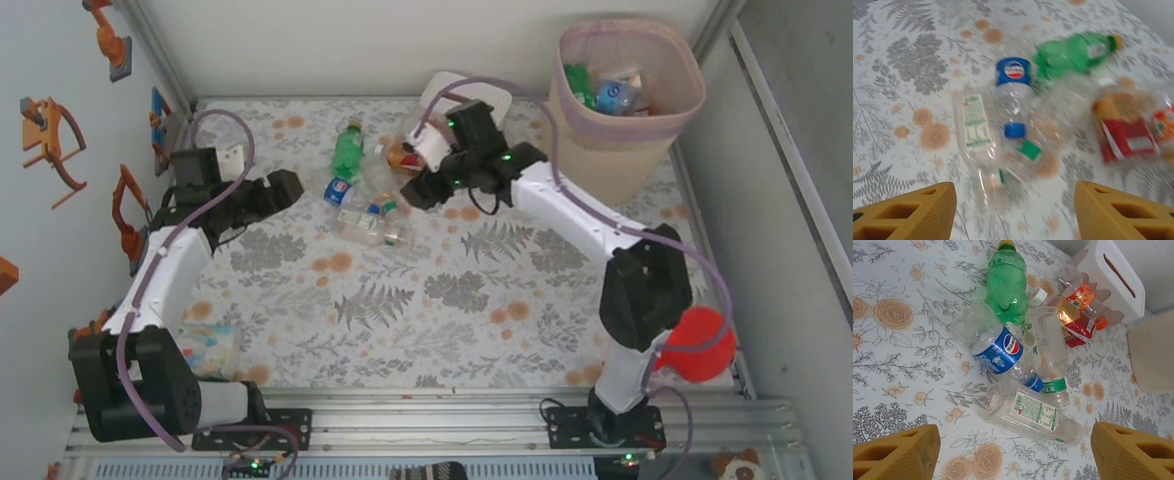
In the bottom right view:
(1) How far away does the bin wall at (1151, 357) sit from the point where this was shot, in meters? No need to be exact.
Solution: 0.51 m
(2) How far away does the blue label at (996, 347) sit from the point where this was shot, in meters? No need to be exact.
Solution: 0.24 m
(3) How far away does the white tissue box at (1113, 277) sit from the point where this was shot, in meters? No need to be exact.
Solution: 0.40 m
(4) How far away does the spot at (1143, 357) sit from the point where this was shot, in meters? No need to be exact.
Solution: 0.52 m
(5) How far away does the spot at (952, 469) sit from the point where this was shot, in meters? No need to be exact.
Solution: 0.23 m
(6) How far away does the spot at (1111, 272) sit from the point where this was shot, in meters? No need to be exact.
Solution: 0.40 m
